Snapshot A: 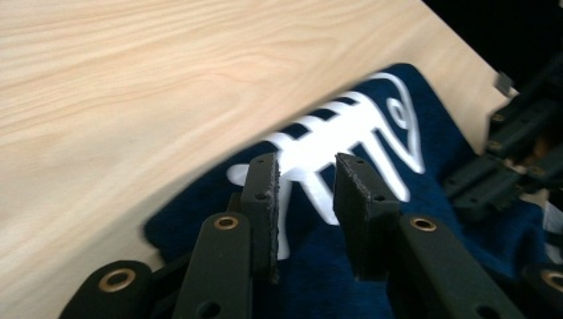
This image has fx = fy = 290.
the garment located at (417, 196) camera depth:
14.6 centimeters
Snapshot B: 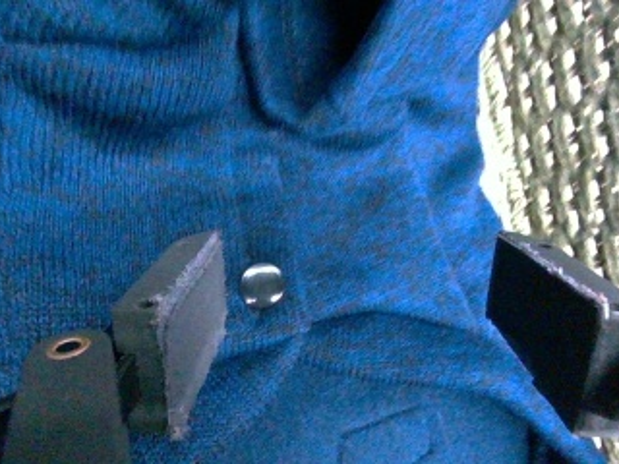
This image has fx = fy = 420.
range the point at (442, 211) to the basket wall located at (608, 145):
6.9 centimeters
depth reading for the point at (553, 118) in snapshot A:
17.5 centimeters
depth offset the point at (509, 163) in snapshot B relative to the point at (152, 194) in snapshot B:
7.1 centimeters
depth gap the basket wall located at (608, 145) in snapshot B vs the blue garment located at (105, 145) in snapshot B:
3.7 centimeters
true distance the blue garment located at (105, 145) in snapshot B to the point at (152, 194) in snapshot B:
1.8 centimeters
